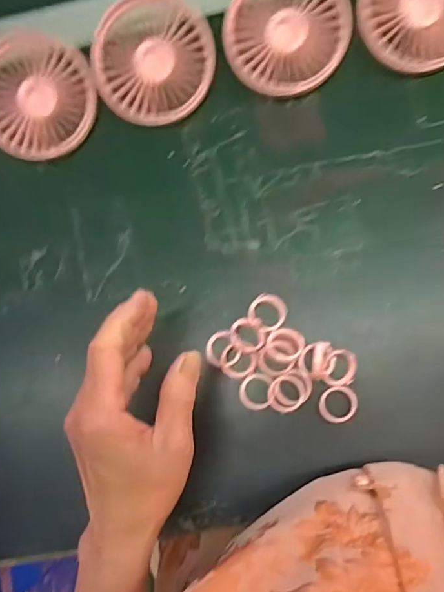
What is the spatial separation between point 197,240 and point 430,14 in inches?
9.17

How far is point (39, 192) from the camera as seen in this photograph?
386 mm

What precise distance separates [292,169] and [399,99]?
0.303 ft

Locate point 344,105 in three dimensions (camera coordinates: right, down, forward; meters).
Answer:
(0.095, -0.138, 0.363)

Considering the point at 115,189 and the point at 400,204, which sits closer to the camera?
the point at 400,204

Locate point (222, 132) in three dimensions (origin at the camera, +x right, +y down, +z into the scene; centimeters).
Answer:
(0.3, -12.2, 38.1)

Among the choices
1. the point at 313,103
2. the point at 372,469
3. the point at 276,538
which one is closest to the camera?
the point at 276,538

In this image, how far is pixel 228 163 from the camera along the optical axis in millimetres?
376

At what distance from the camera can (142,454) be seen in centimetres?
24.6

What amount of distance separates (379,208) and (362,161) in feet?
0.127

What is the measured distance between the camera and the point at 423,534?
0.637 ft

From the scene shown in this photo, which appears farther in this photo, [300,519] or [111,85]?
[111,85]

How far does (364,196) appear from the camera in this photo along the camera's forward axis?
0.350m

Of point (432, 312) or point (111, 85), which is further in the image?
point (111, 85)

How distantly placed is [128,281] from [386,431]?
0.791ft

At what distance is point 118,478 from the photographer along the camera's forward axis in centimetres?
24.1

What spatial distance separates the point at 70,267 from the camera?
0.375 m

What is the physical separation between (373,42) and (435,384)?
0.257 m

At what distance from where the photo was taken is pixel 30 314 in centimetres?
37.4

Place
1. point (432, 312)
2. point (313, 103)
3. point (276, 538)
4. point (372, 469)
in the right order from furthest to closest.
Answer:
1. point (313, 103)
2. point (432, 312)
3. point (372, 469)
4. point (276, 538)

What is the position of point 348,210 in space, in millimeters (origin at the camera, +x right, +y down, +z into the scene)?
(99, -61, 351)

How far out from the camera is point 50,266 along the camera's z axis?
377 mm

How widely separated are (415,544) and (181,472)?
14.1cm
